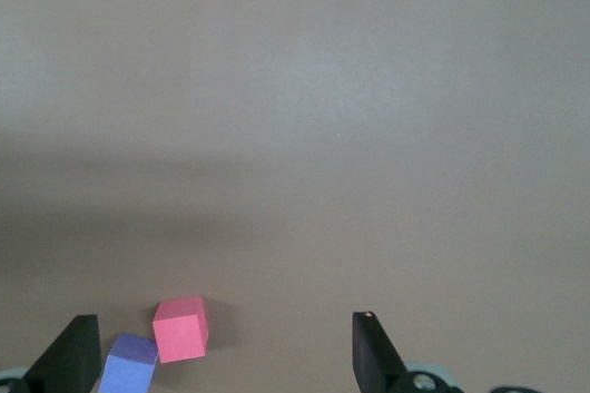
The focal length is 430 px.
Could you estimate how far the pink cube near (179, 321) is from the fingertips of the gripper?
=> About 0.424 m.
